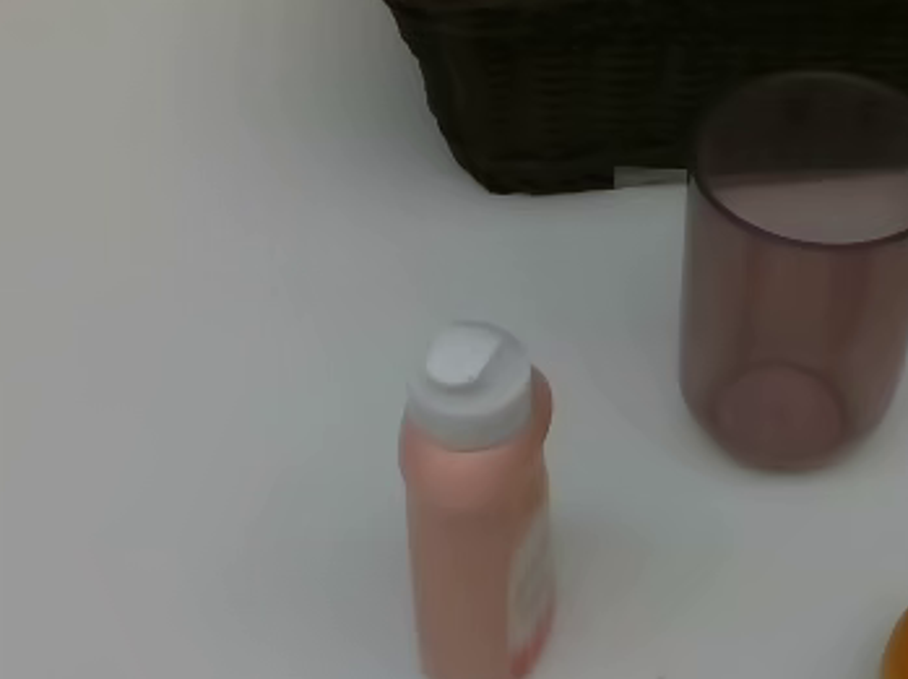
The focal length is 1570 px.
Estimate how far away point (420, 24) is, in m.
0.47
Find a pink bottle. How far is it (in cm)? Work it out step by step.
Pixel: (480, 521)
Endpoints: (405, 511), (546, 508)
Size in the image = √((546 - 405)² + (511 - 508)²) = 141 px
Physical size ≈ 3.3 cm
Depth = focal length · physical size / size in the image = 1570 · 3.3 / 141 = 36.7 cm
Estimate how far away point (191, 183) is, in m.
0.53
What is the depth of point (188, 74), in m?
0.56
